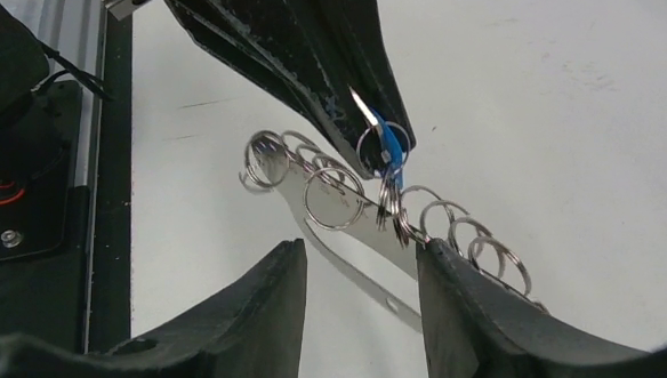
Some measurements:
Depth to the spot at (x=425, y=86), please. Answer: Roughly 497 millimeters from the viewpoint.
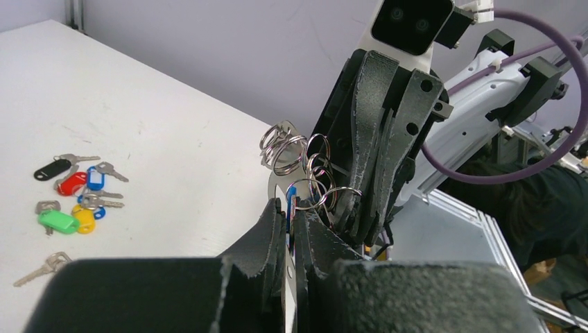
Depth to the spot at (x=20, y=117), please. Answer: Roughly 468 millimeters from the viewpoint.
